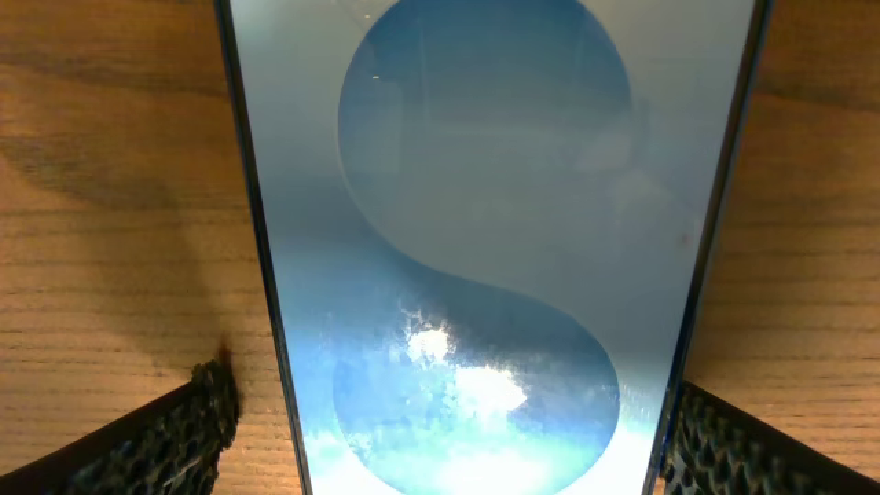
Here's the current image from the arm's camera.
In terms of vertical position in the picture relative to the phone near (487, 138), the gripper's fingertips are further down.
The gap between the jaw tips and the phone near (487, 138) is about 58 mm.
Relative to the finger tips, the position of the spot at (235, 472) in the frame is lower.
